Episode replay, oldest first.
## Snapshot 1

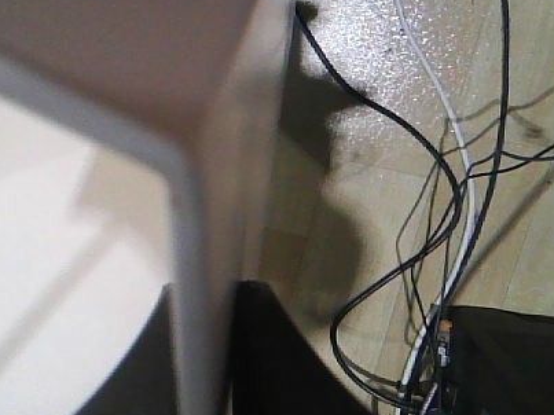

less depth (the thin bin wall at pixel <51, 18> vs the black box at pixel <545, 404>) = the thin bin wall
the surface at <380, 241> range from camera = 83.1 centimetres
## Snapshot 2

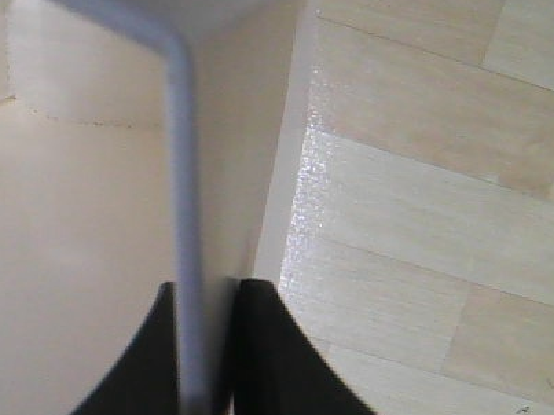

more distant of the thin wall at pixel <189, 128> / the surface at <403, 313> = the surface at <403, 313>
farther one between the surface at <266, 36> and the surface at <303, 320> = the surface at <303, 320>
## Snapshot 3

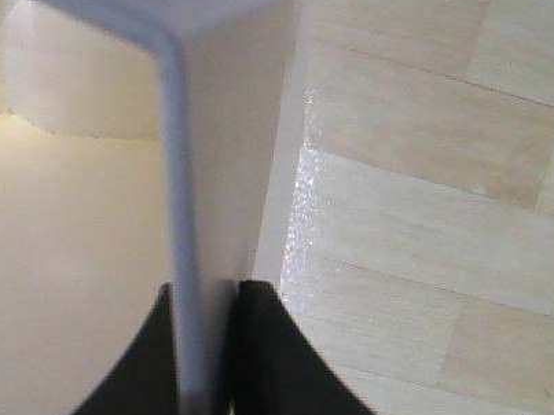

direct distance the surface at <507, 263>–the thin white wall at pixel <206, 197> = 83.3 centimetres
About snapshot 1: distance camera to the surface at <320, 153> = 79.8 centimetres
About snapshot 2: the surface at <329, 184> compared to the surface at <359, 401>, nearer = the surface at <359, 401>
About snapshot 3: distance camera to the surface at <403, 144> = 82.5 centimetres
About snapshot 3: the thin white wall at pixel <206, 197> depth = 9.0 centimetres
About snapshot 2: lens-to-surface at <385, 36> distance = 79.1 centimetres
